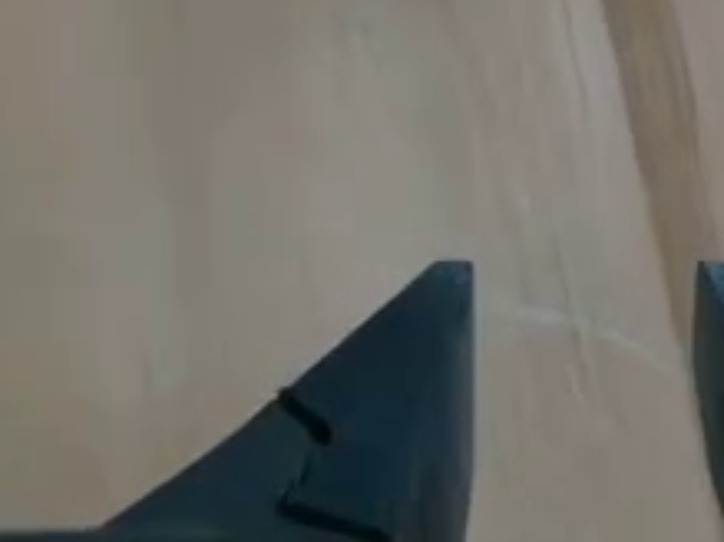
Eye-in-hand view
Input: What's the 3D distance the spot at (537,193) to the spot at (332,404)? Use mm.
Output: 98 millimeters
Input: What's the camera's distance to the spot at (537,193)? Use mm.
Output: 168 millimeters
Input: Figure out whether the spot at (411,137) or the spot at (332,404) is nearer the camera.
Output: the spot at (332,404)
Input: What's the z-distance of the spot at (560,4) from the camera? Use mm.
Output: 171 millimeters
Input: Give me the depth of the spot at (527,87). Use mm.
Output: 170 millimeters
